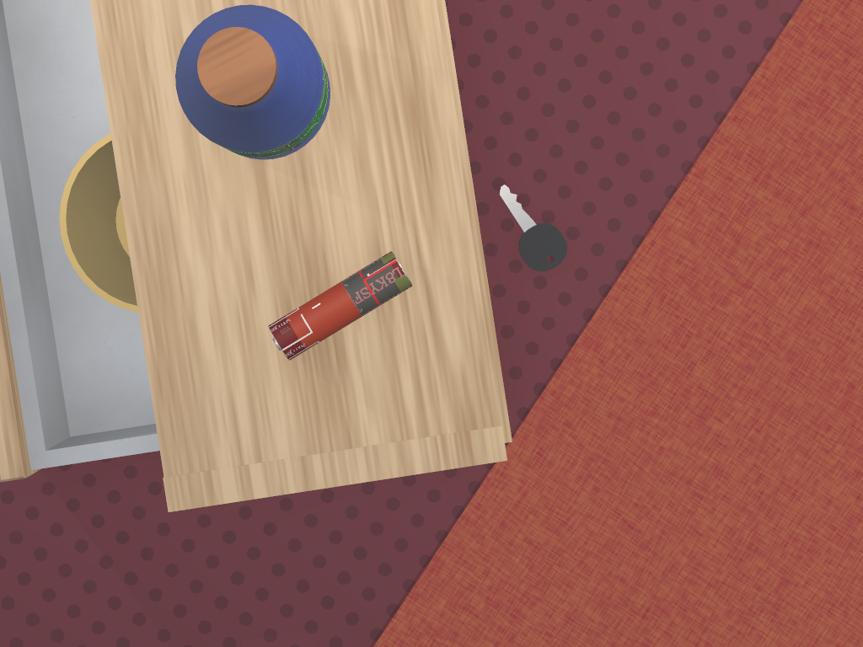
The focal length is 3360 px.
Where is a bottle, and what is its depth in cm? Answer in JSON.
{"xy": [253, 82], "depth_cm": 127.9}
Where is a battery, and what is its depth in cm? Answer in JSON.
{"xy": [340, 306], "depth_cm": 149.4}
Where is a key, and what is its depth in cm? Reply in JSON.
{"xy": [535, 237], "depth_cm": 184.0}
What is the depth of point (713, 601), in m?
2.658
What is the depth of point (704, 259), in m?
2.651
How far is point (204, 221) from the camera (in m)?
1.511
